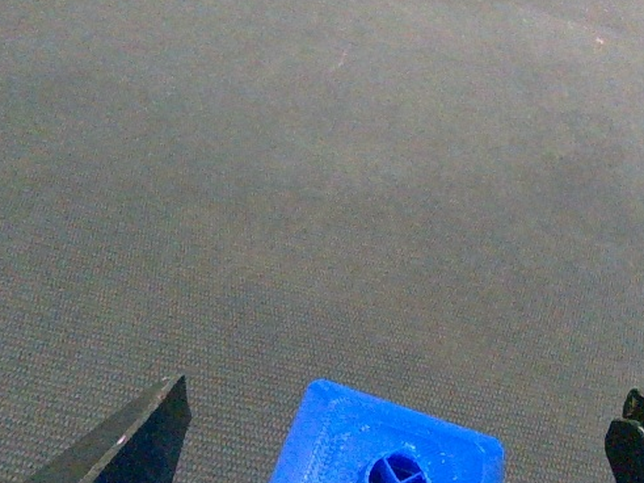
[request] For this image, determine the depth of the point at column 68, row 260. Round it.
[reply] 23 cm
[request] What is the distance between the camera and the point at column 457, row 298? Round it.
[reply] 24 cm
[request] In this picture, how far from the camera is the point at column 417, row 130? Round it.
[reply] 37 cm
